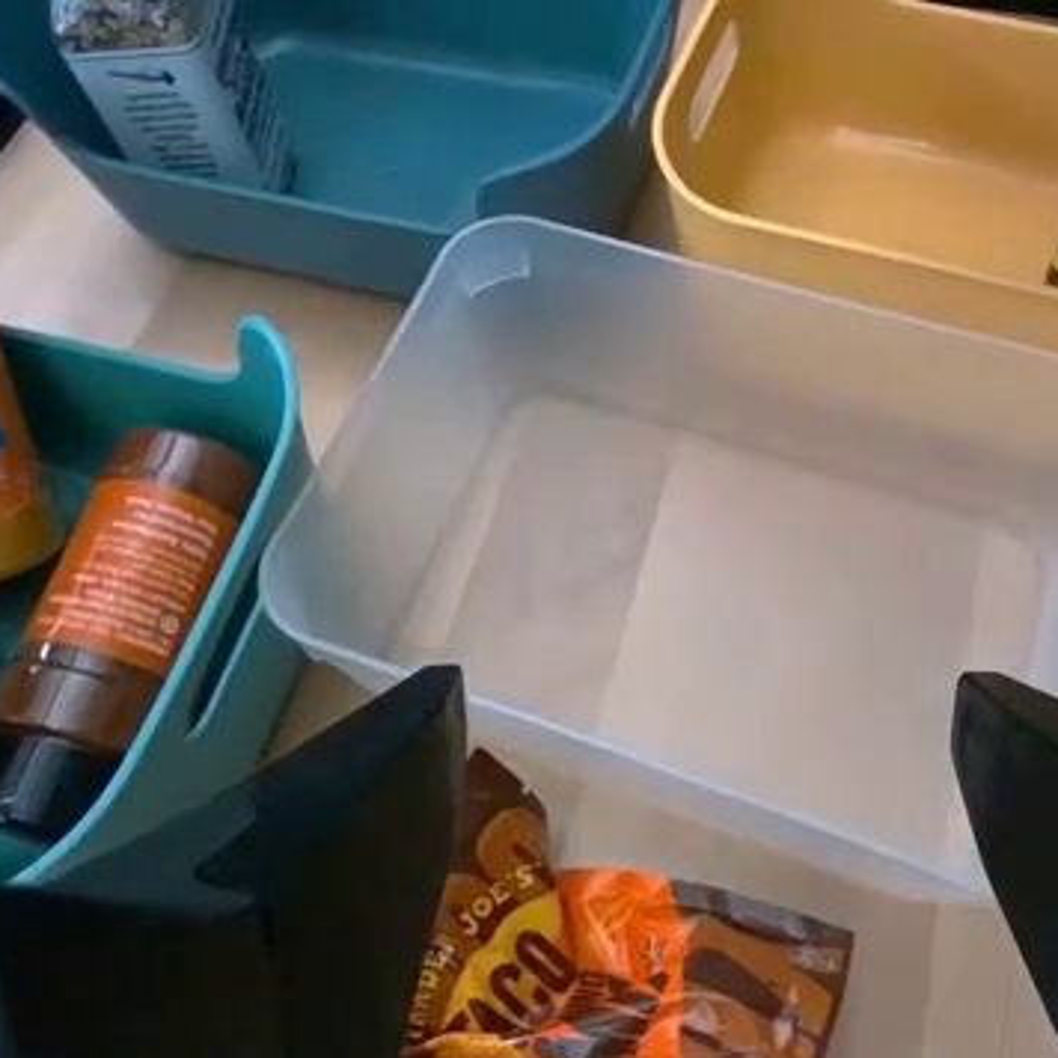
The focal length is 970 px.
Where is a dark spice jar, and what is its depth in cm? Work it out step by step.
Position in the image: (123, 598)
Edges: (9, 831), (200, 438)
Span in pixels = √((200 − 9)² + (831 − 438)²) = 437 px
Real span ≈ 10.5 cm
Distance from the camera = focal length × real span ÷ span in pixels = 970 × 10.5 ÷ 437 = 23.3 cm
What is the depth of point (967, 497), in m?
0.286
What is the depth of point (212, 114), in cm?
29.9
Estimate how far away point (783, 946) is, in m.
0.212
